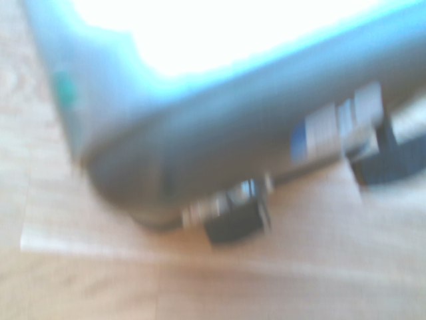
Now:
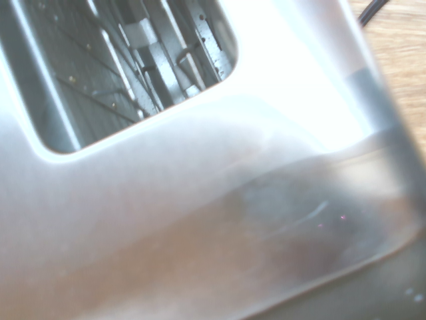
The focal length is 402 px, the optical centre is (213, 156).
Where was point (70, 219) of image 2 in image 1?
out of view
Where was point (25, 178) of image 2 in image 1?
out of view
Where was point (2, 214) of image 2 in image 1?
out of view
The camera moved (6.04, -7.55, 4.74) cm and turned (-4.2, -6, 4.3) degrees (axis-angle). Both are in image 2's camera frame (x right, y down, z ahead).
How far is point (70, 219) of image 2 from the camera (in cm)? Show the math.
Same point in image 1: out of view, so can't triangulate
Estimated depth ≈ 6.7 cm
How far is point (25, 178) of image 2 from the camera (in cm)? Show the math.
Same point in image 1: out of view, so can't triangulate
Estimated depth ≈ 6.9 cm
